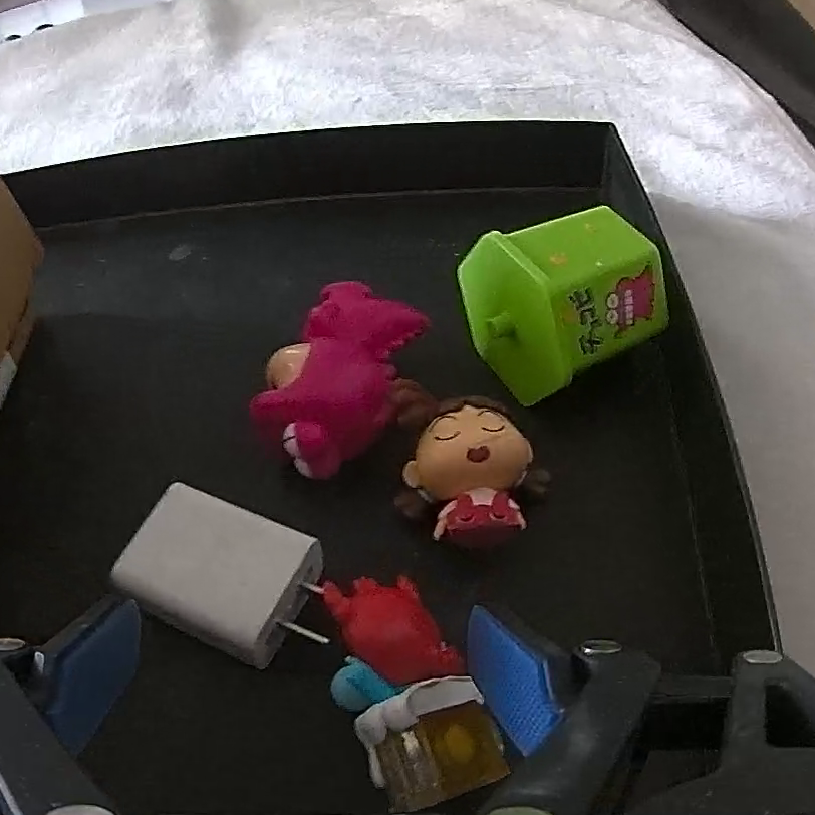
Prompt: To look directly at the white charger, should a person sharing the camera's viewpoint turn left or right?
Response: left

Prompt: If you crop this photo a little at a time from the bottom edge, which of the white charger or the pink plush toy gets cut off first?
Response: the white charger

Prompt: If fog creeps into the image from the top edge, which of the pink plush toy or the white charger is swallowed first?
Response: the pink plush toy

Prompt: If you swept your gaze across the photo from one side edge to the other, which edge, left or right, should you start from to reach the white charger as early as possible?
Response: left

